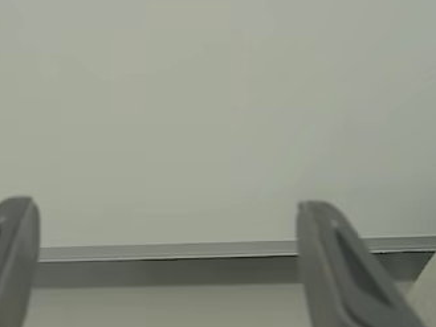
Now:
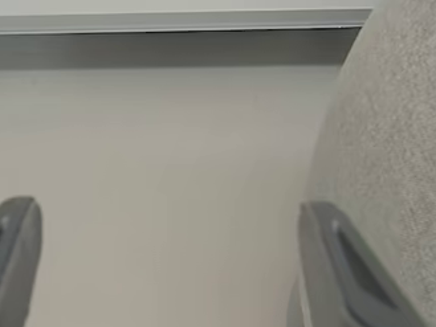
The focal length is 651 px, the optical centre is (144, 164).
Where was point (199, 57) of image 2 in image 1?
[258, 276]
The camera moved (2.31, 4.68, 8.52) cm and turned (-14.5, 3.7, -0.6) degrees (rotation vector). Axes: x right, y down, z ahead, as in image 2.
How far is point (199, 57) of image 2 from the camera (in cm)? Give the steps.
In image 1: (258, 276)
Lens distortion: small
Corrected for the turn = (258, 276) rotated by (14.5, -3.7, 0.6) degrees = (214, 111)
Disparity in y = 111 - 57 = 54 px
Pixels from centre = 111 - 164 = -53 px
Depth = (focal length * move down - pixels from centre * move ahead) / disparity = (651 * 4.68 - (-53) * 8.52) / 54 = (3046.68 - (-451.56)) / 54 = 3498.24 / 54 = 64.8 cm
